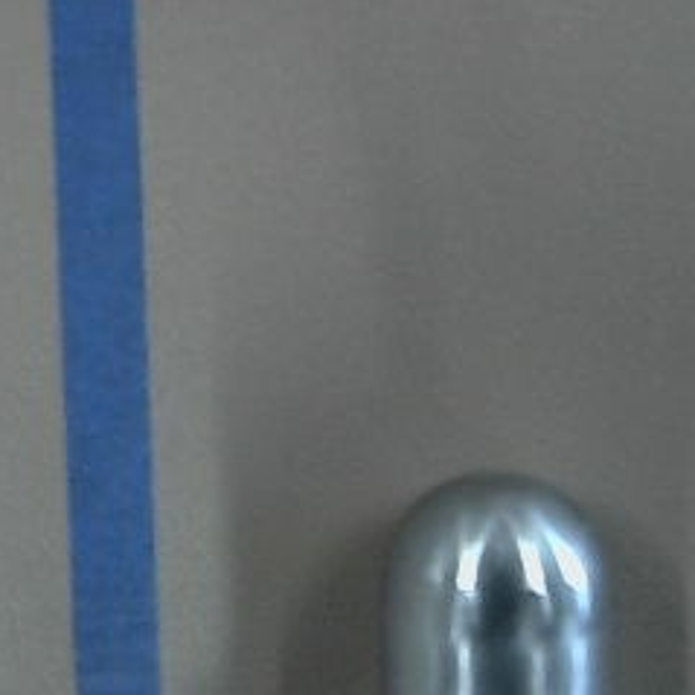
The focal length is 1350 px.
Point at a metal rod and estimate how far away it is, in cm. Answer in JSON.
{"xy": [498, 562], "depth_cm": 14.9}
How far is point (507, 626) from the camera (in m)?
0.148
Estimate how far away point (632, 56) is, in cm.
15.3
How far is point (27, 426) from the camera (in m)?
0.156
